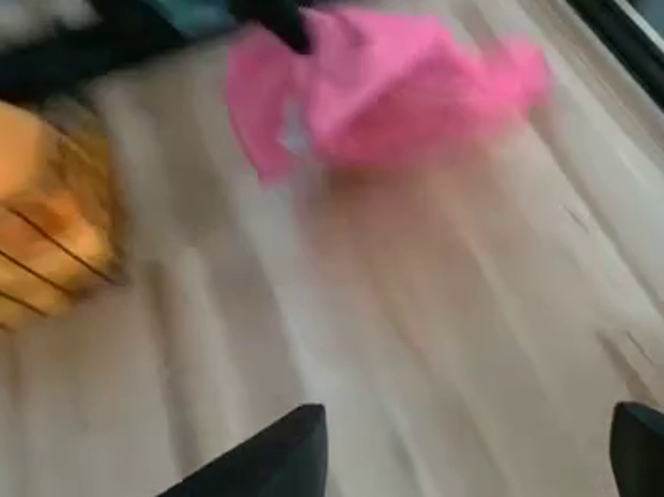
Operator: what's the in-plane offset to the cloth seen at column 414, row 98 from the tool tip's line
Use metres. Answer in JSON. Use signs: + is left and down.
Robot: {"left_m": 0.013, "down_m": -0.054}
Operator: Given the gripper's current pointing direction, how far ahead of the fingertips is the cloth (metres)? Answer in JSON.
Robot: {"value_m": 0.330}
